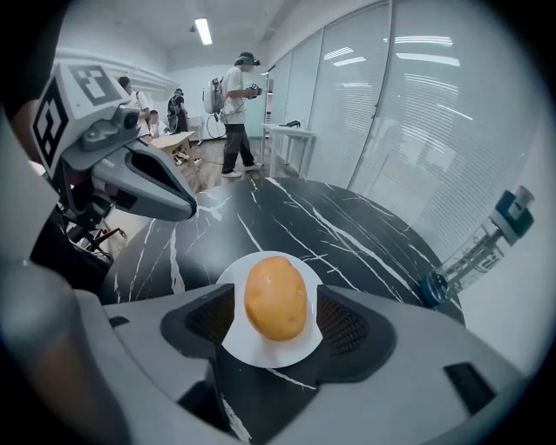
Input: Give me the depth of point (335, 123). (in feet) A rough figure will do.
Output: Roughly 4 feet
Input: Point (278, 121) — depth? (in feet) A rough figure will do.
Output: Roughly 9 feet
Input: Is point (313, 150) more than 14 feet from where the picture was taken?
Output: No
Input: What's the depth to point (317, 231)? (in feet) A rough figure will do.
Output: Roughly 1 foot
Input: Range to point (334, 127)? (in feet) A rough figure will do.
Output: Roughly 4 feet
